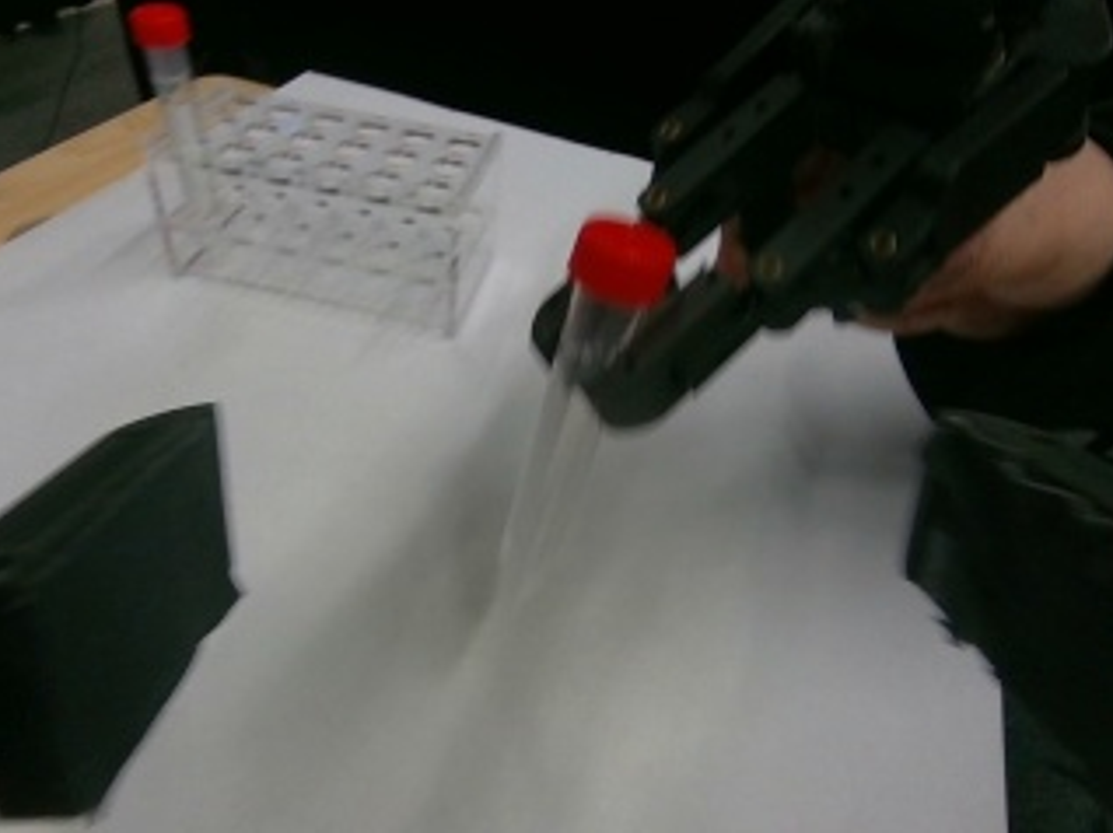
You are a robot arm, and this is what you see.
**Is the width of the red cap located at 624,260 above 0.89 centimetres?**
yes

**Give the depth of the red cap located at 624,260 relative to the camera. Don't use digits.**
fifteen centimetres

